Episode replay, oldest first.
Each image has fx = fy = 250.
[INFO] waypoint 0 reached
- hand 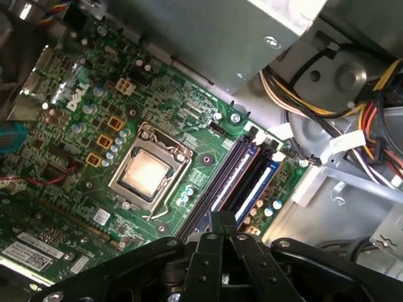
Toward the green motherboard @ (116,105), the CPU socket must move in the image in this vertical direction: up.
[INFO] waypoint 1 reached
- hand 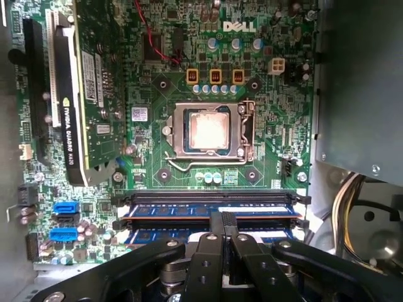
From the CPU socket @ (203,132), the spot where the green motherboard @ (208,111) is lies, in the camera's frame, 4 mm to the right, 17 mm up and 2 mm back.
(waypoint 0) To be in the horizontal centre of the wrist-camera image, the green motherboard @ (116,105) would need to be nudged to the right.
